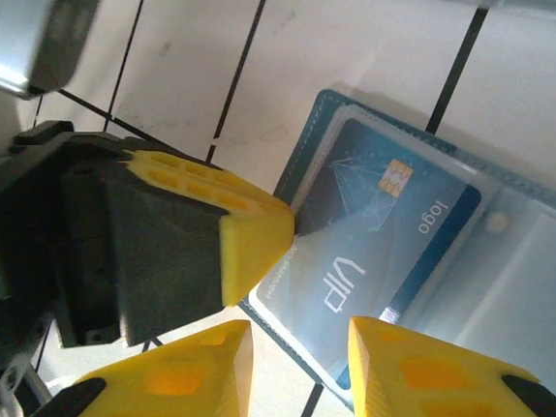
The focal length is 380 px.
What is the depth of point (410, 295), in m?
0.128
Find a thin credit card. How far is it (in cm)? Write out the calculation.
Location: (382, 212)
Edge pixels: (288, 343), (412, 150)
Size in pixels = sqrt((412 - 288)^2 + (343 - 150)^2) = 229 px
True size: about 8.9 cm
Distance = focal length * true size / size in pixels = 380 * 8.9 / 229 = 14.8 cm
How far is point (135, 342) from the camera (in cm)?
12.3
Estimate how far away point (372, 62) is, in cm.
15.0
